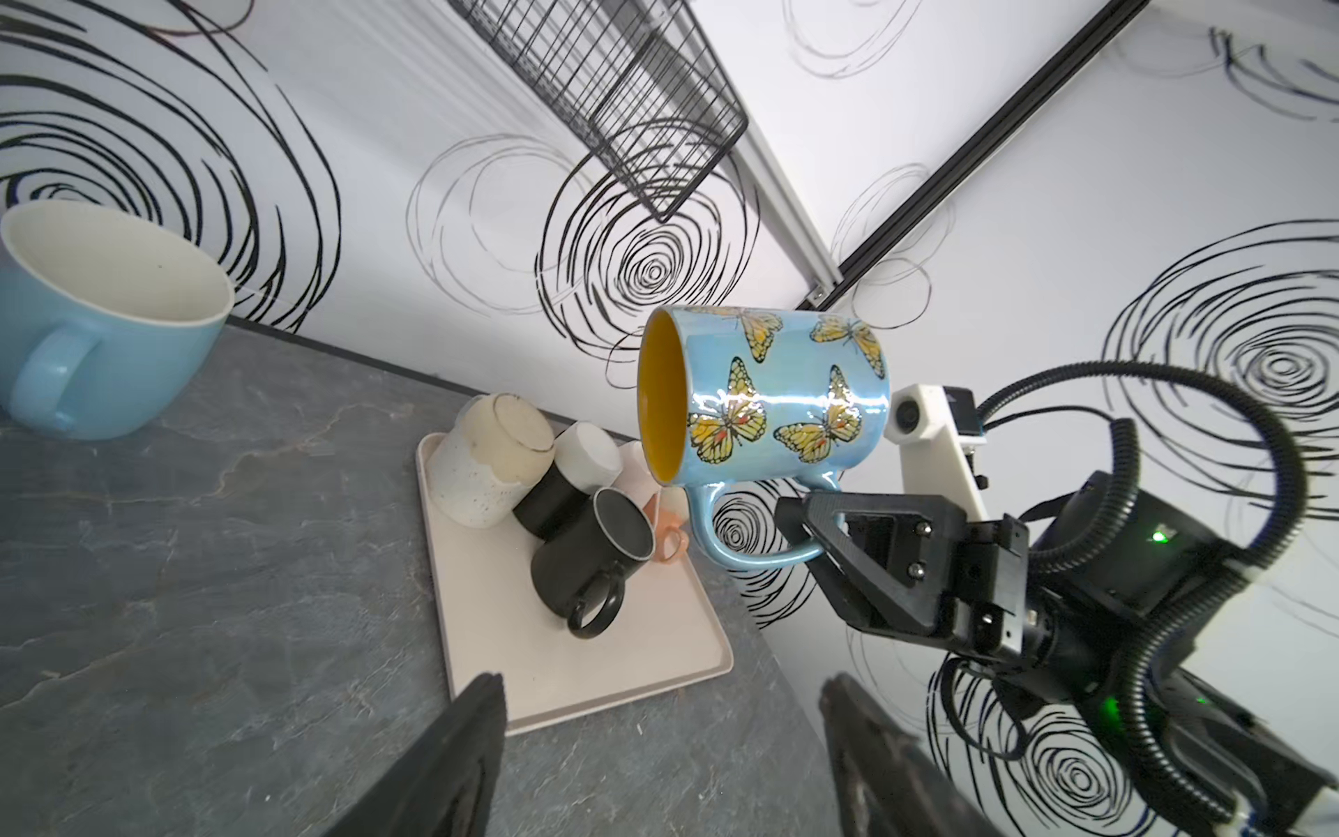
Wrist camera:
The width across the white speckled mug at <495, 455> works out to 0.08 m.
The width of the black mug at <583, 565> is 0.08 m.
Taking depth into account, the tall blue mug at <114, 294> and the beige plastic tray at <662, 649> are 0.50 m apart.
